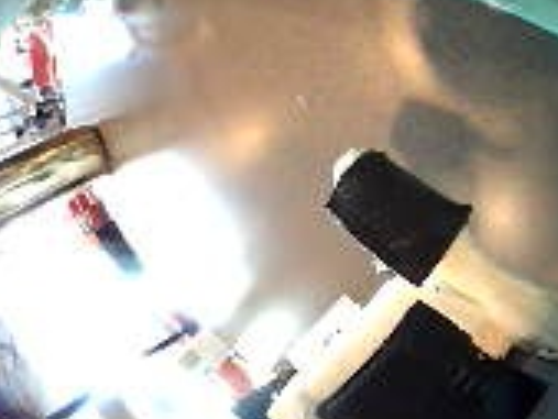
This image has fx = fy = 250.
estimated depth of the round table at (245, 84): 11.8 centimetres
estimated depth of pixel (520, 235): 7.8 centimetres
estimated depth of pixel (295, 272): 18.4 centimetres
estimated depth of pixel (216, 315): 38.8 centimetres
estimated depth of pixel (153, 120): 19.8 centimetres
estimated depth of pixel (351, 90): 8.8 centimetres
